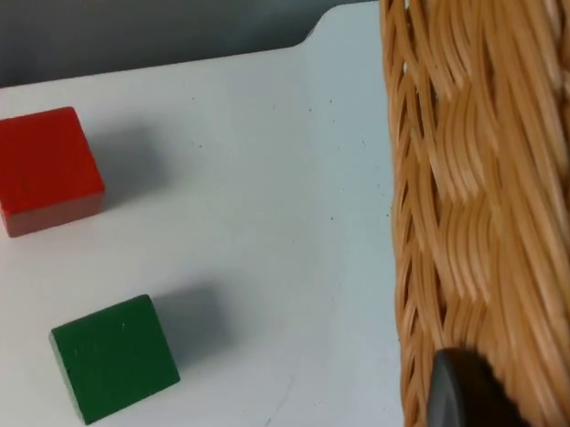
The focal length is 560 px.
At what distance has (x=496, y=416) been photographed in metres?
0.085

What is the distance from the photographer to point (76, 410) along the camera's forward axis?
0.302m

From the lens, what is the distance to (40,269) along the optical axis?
330 millimetres

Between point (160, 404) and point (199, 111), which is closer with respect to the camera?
point (160, 404)

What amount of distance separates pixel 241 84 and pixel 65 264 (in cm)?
18.3

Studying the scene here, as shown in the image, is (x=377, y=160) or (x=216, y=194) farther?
(x=377, y=160)

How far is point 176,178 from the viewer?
381 millimetres

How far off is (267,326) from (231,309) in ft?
0.092

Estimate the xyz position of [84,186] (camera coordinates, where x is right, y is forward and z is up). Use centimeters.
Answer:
(-10.8, 30.6, 1.5)

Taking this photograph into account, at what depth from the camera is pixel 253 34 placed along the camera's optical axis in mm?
484

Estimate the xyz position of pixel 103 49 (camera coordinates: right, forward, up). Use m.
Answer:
(-0.137, 0.433, 0.124)

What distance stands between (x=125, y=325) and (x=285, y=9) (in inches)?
12.37

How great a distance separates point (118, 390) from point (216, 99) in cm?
21.8

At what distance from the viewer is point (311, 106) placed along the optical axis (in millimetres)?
444

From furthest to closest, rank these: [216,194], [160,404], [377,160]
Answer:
[377,160] > [216,194] > [160,404]

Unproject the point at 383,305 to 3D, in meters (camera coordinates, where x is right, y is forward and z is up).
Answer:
(0.074, 0.416, -0.069)

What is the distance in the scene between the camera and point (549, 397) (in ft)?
0.311

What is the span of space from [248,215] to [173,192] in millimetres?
54

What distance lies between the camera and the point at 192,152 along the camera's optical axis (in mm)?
392

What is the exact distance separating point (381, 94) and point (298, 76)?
0.252 ft

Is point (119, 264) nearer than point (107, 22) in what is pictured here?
Yes

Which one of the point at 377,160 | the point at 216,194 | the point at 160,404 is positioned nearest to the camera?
the point at 160,404

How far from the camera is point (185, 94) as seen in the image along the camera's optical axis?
40.3 cm
